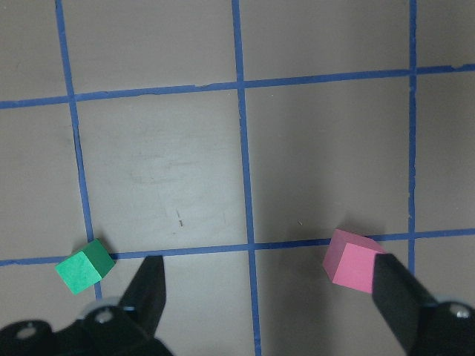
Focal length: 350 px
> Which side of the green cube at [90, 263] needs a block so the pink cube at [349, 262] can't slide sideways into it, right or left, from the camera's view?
right
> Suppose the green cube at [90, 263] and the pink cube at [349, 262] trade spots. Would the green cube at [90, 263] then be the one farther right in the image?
yes
